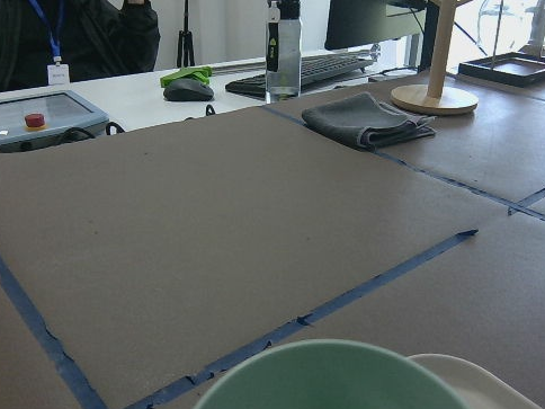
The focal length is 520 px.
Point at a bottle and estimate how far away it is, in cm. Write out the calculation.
Position in the image: (283, 72)
Edge pixels: (267, 44), (300, 45)
Apparent size = √((300 - 267)² + (45 - 44)²) = 33 px
True size ≈ 6.2 cm
Distance from the camera = focal length × true size / apparent size = 520 × 6.2 / 33 = 97.7 cm
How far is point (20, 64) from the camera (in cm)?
144.9
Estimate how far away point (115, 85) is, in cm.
123.4
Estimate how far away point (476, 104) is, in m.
0.76
